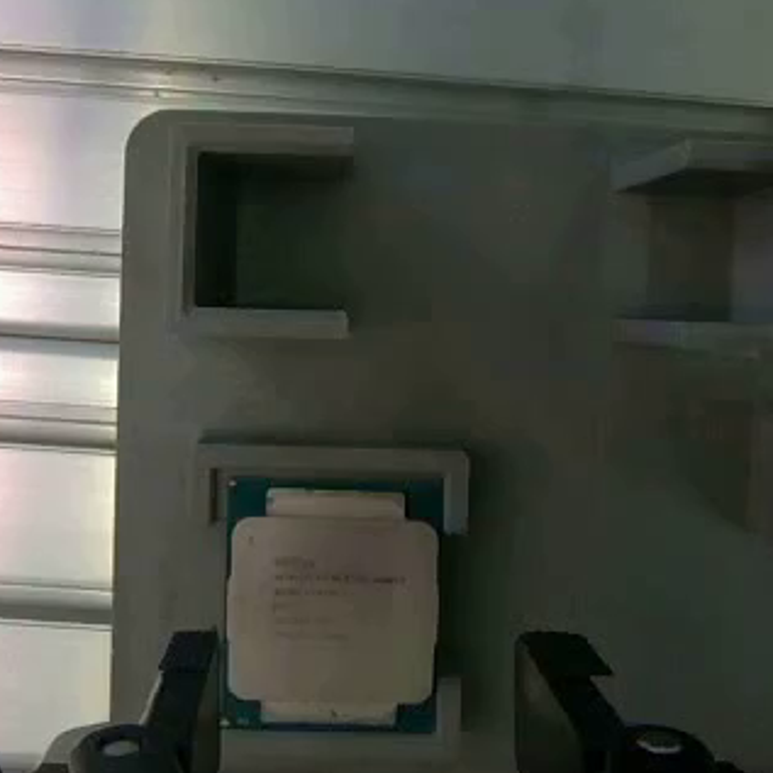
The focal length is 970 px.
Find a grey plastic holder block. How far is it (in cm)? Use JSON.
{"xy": [252, 184], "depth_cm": 20.9}
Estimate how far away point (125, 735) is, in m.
0.11
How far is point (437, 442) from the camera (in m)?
0.21
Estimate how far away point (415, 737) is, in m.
0.20
